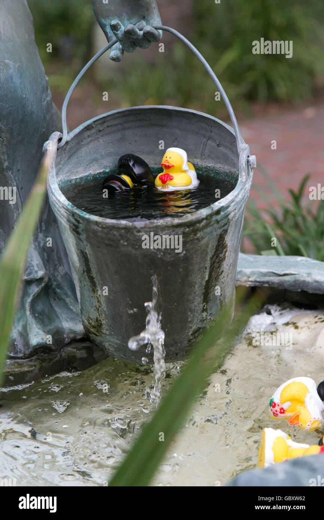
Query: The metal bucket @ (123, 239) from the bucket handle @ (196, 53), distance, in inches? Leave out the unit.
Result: 11.6
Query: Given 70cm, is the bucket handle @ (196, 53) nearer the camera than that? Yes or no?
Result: no
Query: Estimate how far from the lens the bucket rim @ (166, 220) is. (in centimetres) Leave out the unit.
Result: 93.3
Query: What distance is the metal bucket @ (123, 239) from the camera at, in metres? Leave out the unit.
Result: 0.948
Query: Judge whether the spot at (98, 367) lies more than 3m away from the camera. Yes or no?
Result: no
